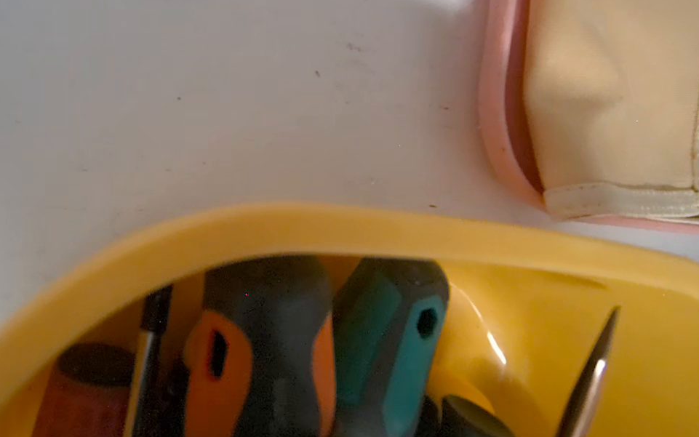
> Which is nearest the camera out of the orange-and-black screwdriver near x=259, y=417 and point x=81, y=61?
The orange-and-black screwdriver near x=259, y=417 is in front.
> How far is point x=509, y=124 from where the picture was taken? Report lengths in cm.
Roughly 14 centimetres.
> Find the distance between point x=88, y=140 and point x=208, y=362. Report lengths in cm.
That's roughly 6 centimetres.
